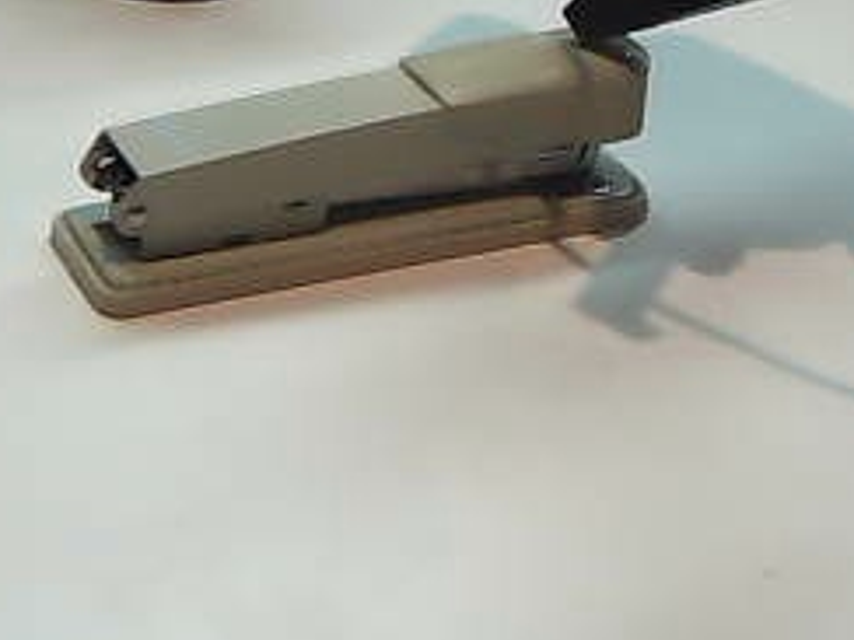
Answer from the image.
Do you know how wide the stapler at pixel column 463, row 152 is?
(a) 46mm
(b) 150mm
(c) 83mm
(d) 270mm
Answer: a
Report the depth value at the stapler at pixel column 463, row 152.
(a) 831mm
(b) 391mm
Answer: b
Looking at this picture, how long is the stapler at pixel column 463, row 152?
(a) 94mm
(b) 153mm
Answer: b
